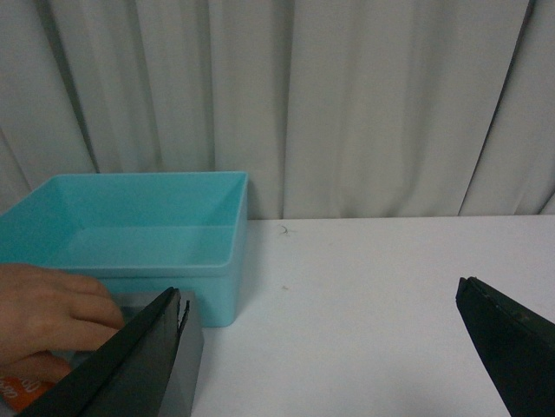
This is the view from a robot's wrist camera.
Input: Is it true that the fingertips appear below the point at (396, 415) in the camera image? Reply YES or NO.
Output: NO
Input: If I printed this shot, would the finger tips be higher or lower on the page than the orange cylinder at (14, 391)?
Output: higher
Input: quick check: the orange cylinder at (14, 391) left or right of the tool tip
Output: left
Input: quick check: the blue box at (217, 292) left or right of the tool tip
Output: left
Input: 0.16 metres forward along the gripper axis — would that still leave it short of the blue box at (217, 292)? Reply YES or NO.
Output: YES
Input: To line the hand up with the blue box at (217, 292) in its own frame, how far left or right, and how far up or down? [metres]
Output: 0.076 metres to the left / 0.195 metres down
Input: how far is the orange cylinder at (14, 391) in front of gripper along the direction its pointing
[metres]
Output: 0.110 metres
